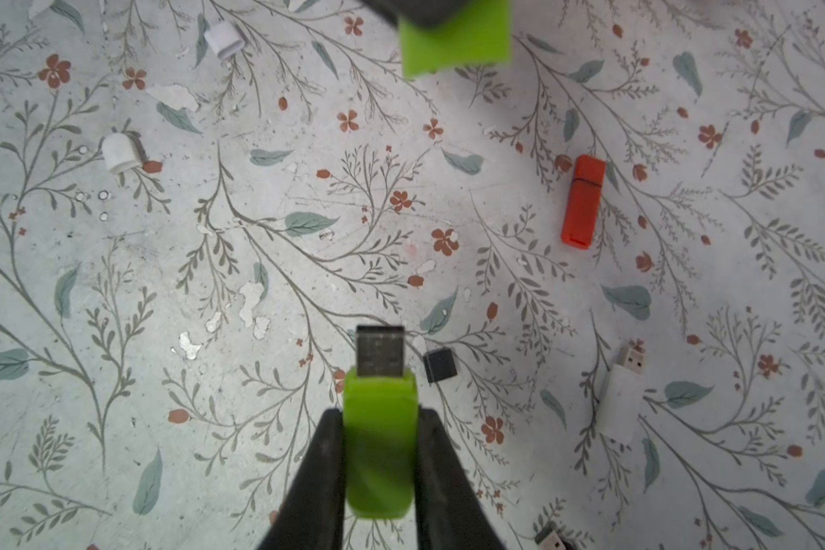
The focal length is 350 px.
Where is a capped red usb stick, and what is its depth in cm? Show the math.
Location: (583, 200)
Opposite edges: (575, 247), (592, 156)
Apparent size = √((592 − 575)² + (247 − 156)²) = 93 px
True size ≈ 5.7 cm
Distance from the camera = focal length × true size ÷ apparent size = 350 × 5.7 ÷ 93 = 21.5 cm
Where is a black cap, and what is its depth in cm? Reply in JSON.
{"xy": [440, 364], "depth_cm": 20.0}
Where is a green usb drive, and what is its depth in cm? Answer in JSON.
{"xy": [379, 434], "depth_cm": 8.8}
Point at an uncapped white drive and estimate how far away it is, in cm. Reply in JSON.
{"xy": [619, 396], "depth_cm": 20.3}
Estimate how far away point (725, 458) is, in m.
0.21
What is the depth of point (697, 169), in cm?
23.9
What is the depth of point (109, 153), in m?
0.20
